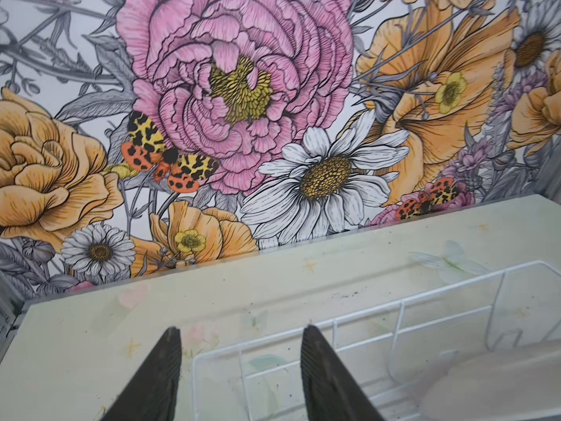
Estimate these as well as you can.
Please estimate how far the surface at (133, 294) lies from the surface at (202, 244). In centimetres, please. 15.1
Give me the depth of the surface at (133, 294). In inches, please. 18.1
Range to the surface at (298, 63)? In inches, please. 15.5
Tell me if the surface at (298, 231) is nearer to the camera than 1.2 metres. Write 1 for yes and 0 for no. 1
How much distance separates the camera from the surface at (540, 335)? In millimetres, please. 439
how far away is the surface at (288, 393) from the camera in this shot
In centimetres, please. 36.1
